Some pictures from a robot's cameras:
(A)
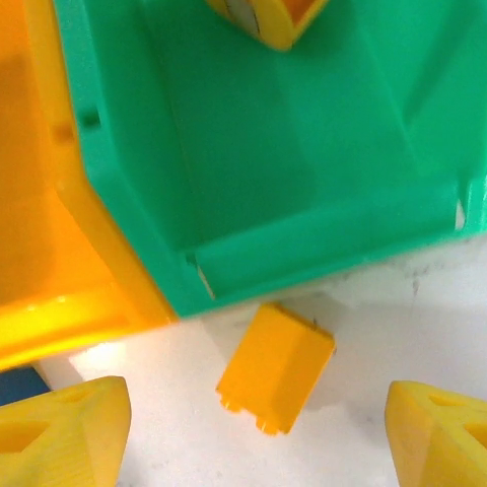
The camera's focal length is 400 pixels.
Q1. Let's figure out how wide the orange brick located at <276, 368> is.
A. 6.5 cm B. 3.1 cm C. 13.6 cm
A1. B

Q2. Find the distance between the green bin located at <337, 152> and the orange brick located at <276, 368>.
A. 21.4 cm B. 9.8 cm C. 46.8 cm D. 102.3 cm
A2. B

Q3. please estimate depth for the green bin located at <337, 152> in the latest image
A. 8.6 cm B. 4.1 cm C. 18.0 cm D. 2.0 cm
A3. C

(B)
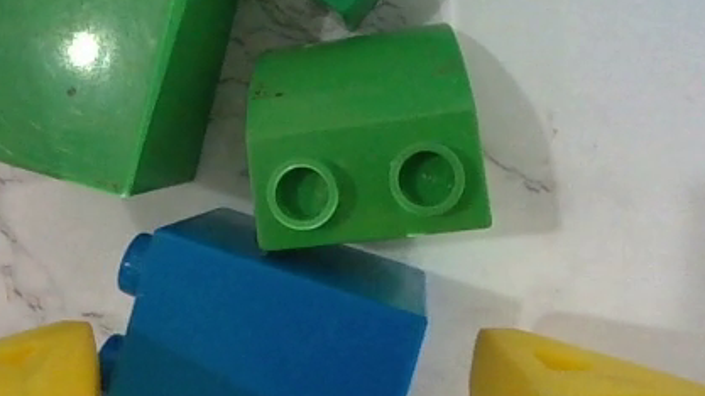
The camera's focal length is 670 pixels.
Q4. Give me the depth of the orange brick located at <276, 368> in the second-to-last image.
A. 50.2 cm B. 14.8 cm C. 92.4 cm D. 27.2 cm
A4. B

